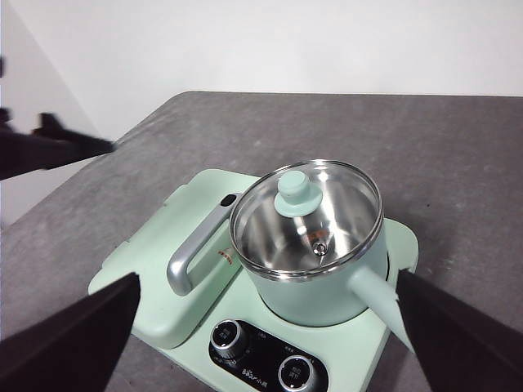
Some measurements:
How far to go forward till I'm level with the mint knob at (292, 193)?
About 21.8 centimetres

Gripper aimed at the mint knob at (292, 193), within 2.5 centimetres?
Nope

